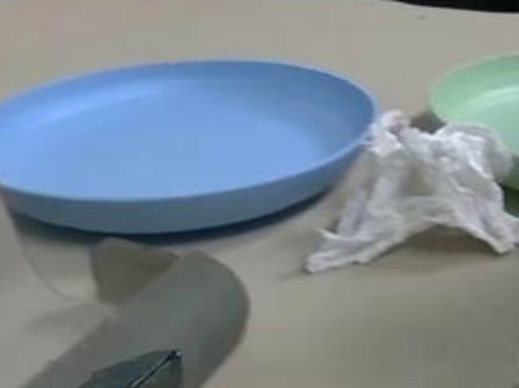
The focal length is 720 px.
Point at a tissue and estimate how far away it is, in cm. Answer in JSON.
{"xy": [428, 181], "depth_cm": 26.4}
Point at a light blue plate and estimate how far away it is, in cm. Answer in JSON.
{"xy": [288, 130], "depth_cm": 37.5}
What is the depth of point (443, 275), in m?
0.254
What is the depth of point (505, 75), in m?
0.411
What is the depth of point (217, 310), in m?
0.202
